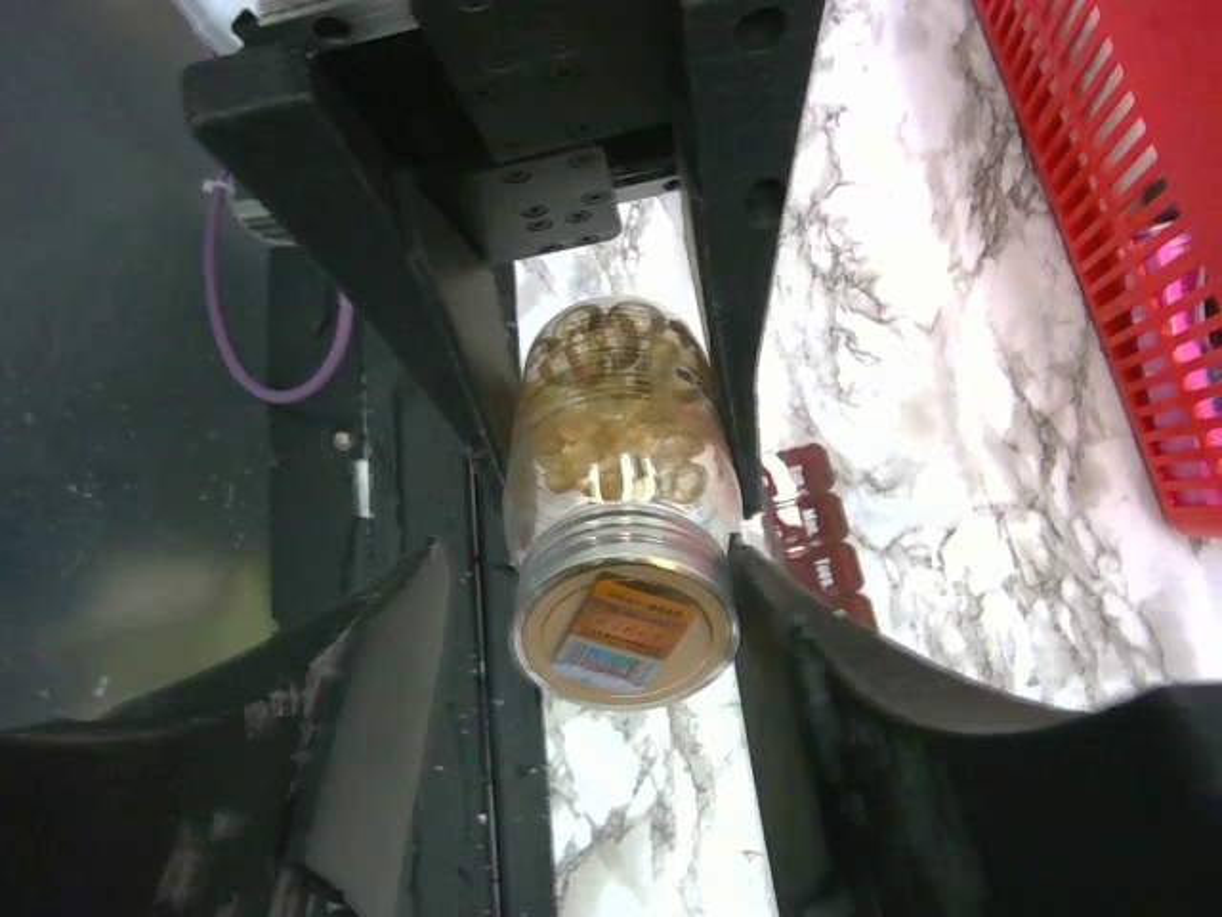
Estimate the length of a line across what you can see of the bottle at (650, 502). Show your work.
Actual span ≈ 4.7 cm
Edges: (506, 502), (739, 502)
Apparent span = 739 - 506 = 233 px
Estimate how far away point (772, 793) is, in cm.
10.5
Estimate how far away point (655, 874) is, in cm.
40.9
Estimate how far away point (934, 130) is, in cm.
47.4
